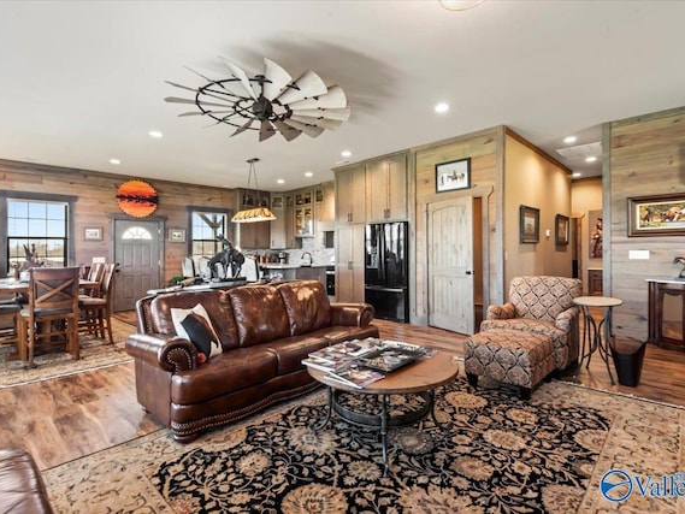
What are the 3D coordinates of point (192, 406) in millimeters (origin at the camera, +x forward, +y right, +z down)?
(2298, -954, 946)

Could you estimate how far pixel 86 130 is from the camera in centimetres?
482

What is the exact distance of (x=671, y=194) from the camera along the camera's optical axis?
14.4 ft

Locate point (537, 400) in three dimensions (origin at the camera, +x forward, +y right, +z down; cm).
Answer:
(288, 154, 113)

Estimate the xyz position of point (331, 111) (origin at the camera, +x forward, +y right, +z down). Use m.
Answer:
(3.27, -0.10, -1.31)

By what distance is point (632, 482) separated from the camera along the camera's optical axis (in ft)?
6.21

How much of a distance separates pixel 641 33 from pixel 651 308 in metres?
3.18

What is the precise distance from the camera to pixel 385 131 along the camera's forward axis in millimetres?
5009

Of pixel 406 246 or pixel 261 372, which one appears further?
pixel 406 246

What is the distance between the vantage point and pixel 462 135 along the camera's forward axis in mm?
5191

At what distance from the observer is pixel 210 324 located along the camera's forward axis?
2825 millimetres

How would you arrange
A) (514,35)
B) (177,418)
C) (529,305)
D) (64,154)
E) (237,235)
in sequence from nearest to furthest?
(177,418) → (514,35) → (529,305) → (64,154) → (237,235)

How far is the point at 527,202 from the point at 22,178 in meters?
8.59

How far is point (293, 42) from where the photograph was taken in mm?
2854

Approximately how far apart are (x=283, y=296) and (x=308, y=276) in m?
4.62

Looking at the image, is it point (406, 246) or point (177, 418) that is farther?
point (406, 246)

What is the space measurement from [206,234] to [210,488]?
765 centimetres

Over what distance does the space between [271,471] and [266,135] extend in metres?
2.84

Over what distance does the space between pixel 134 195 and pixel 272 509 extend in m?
7.55

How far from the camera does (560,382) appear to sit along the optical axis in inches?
128

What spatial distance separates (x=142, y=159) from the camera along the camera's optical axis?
635 cm

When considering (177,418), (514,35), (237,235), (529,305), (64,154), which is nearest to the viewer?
(177,418)

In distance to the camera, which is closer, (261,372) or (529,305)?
(261,372)
